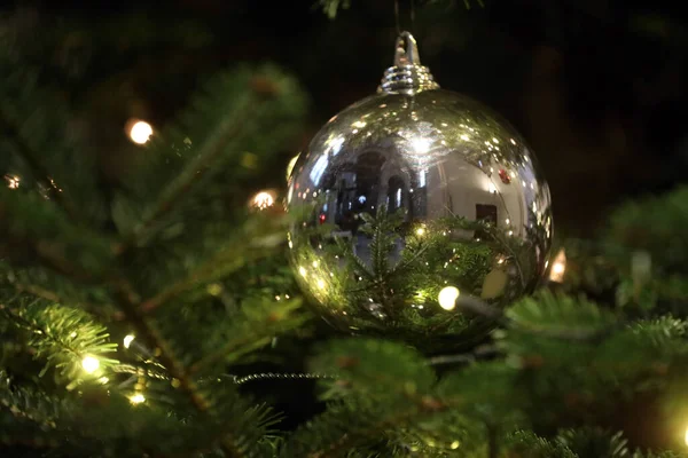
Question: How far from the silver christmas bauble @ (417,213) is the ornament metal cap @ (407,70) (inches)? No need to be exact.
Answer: about 2 inches

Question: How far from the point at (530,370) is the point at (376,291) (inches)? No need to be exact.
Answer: about 3 inches

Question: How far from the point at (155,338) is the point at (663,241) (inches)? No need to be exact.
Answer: about 4 inches

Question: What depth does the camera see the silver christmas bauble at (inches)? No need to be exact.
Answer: about 11 inches

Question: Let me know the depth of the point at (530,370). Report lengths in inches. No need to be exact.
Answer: about 9 inches

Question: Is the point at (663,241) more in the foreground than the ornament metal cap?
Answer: yes

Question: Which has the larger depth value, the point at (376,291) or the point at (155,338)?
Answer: the point at (376,291)

